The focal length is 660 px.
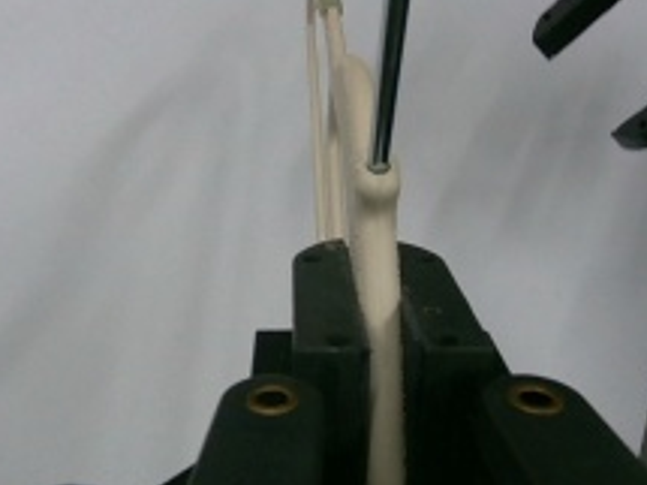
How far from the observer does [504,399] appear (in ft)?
0.231

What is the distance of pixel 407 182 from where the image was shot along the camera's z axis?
354 mm

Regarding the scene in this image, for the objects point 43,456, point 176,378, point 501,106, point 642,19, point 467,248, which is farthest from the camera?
point 642,19

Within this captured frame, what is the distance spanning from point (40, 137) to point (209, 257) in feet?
0.367

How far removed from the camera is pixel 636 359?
1.042 feet

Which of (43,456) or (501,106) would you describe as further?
(501,106)

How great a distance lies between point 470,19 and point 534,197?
0.151 meters

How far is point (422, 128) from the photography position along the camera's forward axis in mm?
379

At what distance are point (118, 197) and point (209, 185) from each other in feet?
0.147

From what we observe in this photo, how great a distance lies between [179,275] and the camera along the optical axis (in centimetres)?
30.1

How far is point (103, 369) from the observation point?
272 millimetres

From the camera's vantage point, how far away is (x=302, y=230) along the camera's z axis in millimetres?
326

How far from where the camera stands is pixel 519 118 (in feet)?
1.305

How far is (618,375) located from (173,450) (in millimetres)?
208

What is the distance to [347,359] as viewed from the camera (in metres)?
0.077

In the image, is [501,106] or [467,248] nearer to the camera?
[467,248]

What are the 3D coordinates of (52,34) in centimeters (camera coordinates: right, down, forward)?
(-15.6, -12.0, 37.3)

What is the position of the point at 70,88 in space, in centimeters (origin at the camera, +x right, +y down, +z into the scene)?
(-13.7, -8.3, 35.2)

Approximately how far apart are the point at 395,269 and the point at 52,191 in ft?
0.868

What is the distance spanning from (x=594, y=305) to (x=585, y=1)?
14.6 cm

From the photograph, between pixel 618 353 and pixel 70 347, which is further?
pixel 618 353

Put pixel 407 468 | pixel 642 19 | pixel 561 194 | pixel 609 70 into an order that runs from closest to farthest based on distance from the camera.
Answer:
pixel 407 468, pixel 561 194, pixel 609 70, pixel 642 19

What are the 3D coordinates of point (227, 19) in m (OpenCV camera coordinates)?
(-0.060, -0.138, 0.405)
